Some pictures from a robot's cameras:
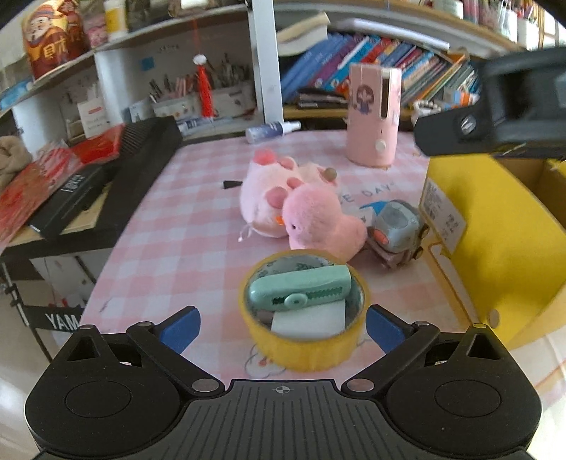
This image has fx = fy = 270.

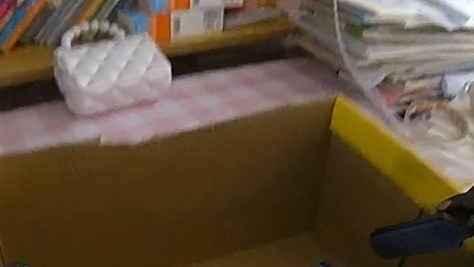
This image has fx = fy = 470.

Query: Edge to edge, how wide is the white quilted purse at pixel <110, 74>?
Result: 13.0 centimetres
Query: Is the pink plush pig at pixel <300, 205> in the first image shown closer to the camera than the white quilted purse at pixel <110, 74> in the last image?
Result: yes
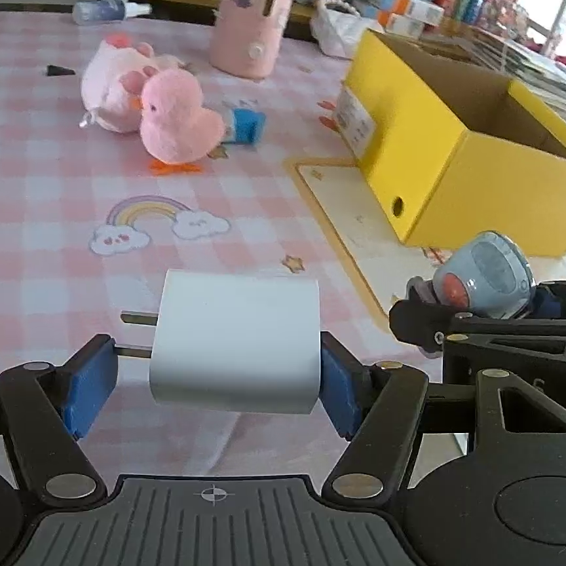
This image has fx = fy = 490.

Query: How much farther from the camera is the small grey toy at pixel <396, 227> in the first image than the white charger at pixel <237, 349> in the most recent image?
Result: 7.2 centimetres
